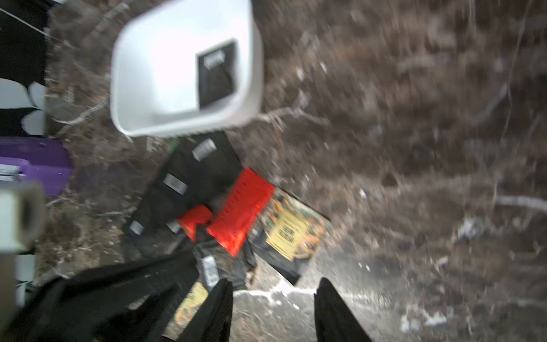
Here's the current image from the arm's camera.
1. I'm wondering whether the red sachet located at [251, 194] is less wide than 100 millimetres.
yes
2. what length is the red sachet located at [251, 194]
(in millimetres)
106 millimetres
